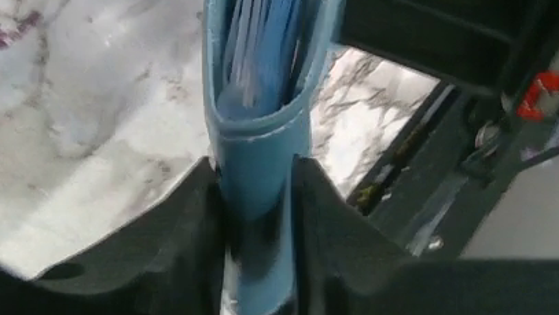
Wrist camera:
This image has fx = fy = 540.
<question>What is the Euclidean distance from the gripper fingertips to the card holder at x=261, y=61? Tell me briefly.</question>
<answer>That's about 50 millimeters.</answer>
